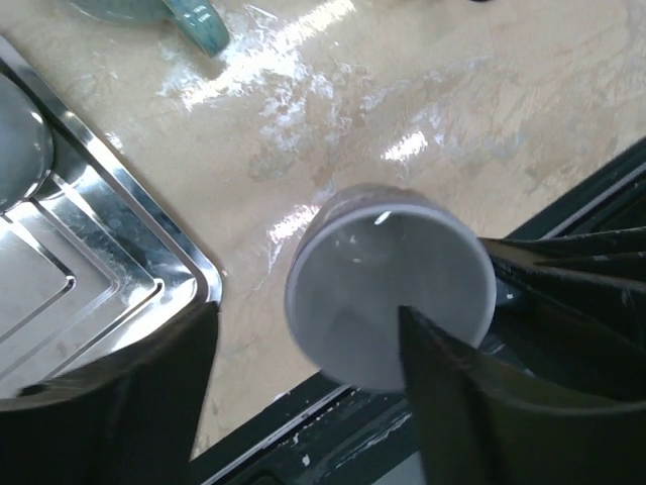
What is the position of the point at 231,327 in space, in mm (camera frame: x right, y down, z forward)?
(-85, 71, 339)

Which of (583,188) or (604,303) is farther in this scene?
(583,188)

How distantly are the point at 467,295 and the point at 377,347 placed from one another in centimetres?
4.2

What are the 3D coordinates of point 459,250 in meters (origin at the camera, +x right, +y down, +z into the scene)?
(0.043, 0.001, 0.129)

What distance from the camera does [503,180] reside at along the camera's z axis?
0.375 m

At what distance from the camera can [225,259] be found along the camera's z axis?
323 mm

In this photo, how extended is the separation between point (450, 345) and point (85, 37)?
0.985 feet

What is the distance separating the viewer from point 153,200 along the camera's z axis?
0.287 meters

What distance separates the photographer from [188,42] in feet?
0.908

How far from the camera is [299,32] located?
0.294 meters

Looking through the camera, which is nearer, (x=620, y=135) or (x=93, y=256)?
(x=93, y=256)

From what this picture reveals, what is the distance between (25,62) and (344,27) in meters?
0.218

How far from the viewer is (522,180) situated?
1.250 ft

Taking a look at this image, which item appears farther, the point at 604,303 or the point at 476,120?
the point at 476,120

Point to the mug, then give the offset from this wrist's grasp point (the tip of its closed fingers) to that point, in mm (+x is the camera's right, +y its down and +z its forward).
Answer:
(389,284), offset (36, -7, 33)

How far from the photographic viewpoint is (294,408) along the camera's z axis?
37.8 centimetres

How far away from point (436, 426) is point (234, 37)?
0.288 metres

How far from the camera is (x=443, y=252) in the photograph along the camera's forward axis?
0.143 meters
